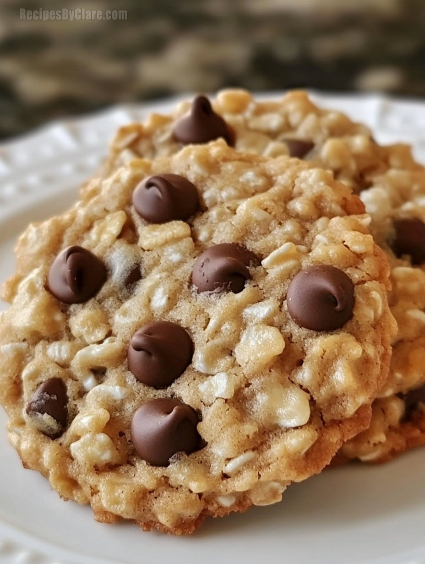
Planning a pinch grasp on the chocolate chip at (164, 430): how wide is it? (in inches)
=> 0.4
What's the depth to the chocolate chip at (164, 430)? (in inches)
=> 6.7
